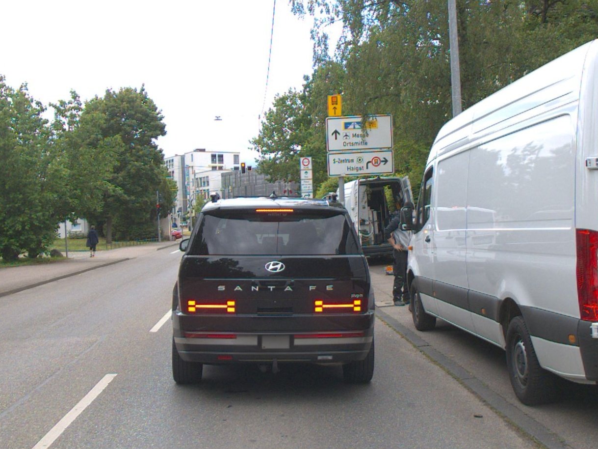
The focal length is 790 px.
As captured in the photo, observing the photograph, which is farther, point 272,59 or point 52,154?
point 52,154

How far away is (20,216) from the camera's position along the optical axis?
1310 inches

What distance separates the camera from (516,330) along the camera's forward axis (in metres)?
6.87

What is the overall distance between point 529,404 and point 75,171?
32.3 meters

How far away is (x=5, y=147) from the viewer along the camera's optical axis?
31.8 meters

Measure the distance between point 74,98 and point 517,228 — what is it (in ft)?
103

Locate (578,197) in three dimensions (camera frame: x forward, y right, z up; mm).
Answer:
(5431, 1897, 174)

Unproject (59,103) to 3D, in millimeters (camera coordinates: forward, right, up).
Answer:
(35768, -10901, 5244)

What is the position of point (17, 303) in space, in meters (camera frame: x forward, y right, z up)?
(17.35, -6.20, -1.65)

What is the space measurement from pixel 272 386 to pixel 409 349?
10.9ft

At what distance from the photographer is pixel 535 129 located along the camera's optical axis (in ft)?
20.3

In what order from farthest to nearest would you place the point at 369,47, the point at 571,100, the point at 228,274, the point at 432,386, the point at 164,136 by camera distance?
the point at 164,136, the point at 369,47, the point at 432,386, the point at 228,274, the point at 571,100

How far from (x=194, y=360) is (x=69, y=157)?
3046 centimetres

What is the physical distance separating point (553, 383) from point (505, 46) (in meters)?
15.1

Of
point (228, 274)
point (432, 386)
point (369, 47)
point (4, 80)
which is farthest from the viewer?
point (4, 80)

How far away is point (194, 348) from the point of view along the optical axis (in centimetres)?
667

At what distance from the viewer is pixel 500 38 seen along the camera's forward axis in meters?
19.3

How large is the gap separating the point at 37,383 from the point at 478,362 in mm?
4453

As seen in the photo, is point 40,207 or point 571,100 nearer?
point 571,100

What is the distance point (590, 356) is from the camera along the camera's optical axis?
208 inches

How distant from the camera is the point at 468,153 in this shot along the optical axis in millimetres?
8273

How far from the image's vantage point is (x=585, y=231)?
17.3ft

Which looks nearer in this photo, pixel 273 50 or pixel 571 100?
pixel 571 100
